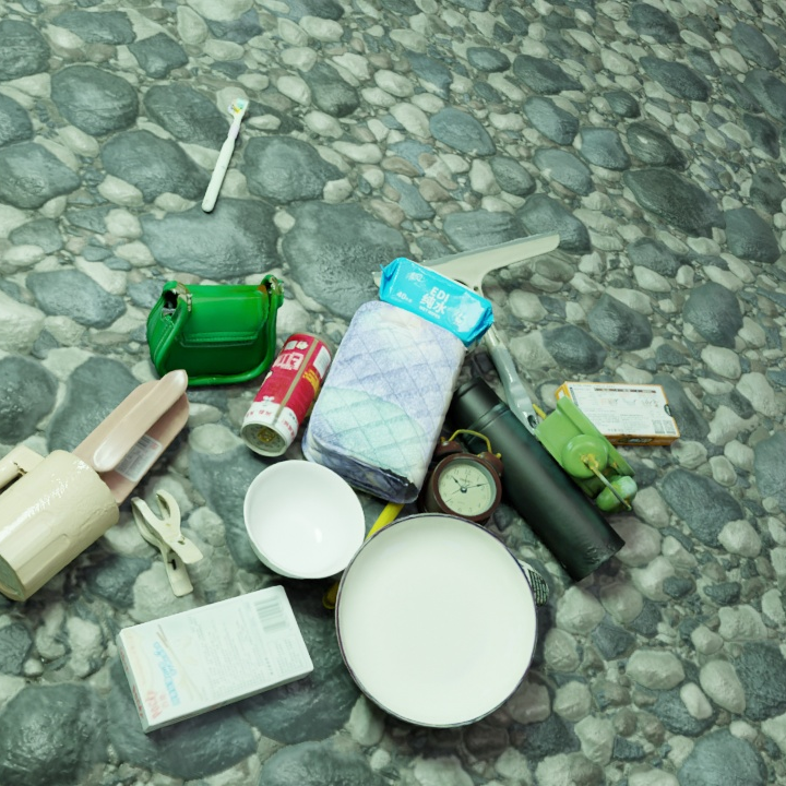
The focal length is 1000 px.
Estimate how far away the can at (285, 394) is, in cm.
102.2
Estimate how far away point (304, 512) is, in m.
0.917
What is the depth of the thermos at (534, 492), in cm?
110.7
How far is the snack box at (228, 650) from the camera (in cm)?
87.7
